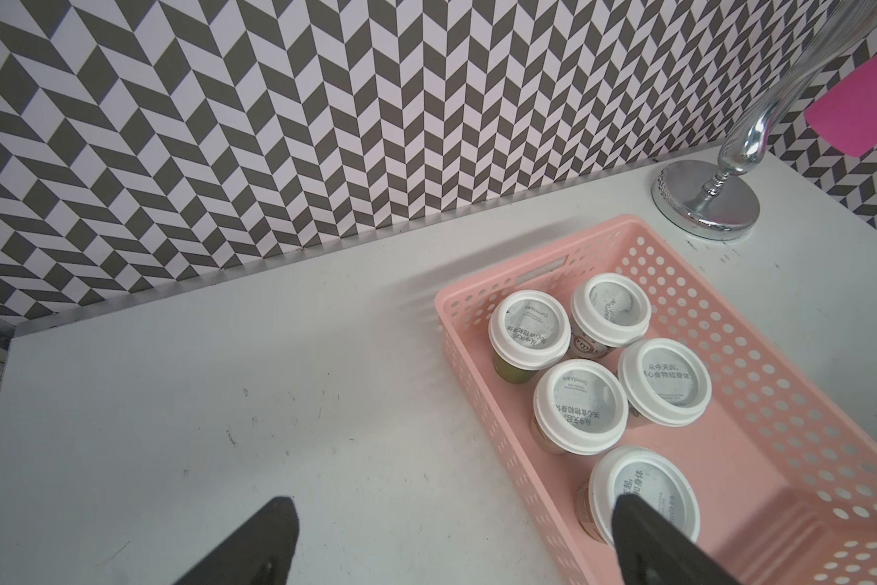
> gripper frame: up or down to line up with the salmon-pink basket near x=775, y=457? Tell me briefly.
Shift down.
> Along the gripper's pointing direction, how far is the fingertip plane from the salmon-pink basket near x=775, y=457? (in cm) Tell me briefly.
16 cm or so.
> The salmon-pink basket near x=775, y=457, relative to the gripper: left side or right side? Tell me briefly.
For the salmon-pink basket near x=775, y=457, it's right.
